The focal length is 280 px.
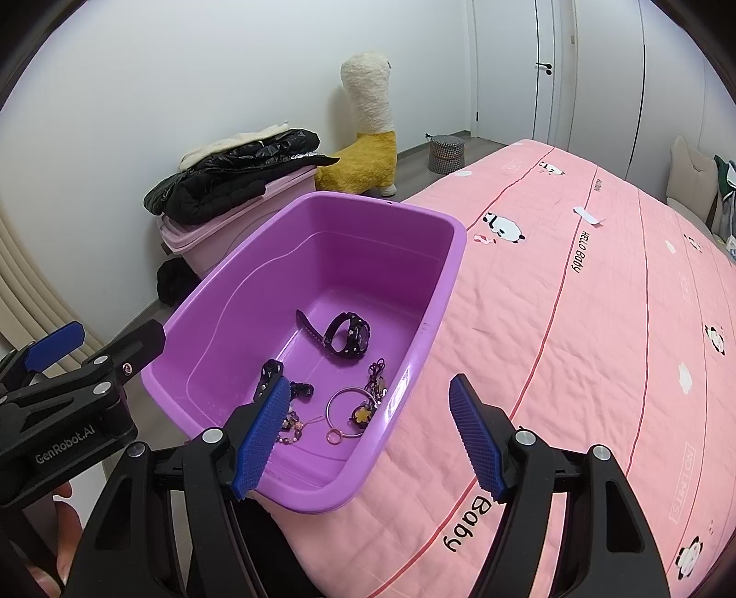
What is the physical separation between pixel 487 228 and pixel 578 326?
1.019ft

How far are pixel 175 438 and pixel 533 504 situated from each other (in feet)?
3.908

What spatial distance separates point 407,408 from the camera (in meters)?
0.374

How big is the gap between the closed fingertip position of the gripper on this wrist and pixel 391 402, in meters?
0.070

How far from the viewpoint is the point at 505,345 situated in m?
0.418

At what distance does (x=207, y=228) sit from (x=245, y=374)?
0.711 metres

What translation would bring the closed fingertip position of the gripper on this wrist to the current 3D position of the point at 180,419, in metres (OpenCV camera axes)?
(-0.159, 0.051, 0.055)

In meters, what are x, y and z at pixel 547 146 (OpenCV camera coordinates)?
(0.891, -0.836, 1.023)

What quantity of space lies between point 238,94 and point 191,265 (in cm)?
91.5

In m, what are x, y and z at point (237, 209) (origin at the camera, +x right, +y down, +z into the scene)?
(-0.477, -0.372, 0.886)

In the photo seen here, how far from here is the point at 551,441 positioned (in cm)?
31.2

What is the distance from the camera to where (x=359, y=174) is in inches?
54.57

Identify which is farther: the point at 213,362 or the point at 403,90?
the point at 403,90

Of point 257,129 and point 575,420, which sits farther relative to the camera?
point 257,129

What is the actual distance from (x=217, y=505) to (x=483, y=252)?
596mm

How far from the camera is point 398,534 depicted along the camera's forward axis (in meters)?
0.263

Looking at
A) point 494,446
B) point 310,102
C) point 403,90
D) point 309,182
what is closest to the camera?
point 494,446

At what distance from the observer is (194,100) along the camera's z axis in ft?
2.737

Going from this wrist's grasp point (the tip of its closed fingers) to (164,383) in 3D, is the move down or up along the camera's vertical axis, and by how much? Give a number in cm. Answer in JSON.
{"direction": "down", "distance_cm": 3.5}

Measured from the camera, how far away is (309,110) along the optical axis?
52.04 inches

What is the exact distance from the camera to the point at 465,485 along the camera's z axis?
298mm

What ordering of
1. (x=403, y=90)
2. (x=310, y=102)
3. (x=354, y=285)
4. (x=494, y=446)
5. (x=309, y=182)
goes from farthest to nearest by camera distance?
(x=403, y=90) → (x=310, y=102) → (x=309, y=182) → (x=354, y=285) → (x=494, y=446)

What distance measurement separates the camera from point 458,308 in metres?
0.470

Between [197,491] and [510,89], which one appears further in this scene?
[510,89]

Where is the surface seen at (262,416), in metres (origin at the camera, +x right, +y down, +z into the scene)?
(-0.039, 0.037, 0.092)

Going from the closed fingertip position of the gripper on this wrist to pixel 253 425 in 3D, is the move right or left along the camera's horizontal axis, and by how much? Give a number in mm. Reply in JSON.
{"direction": "left", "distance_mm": 41}

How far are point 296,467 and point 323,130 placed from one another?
5.864 feet
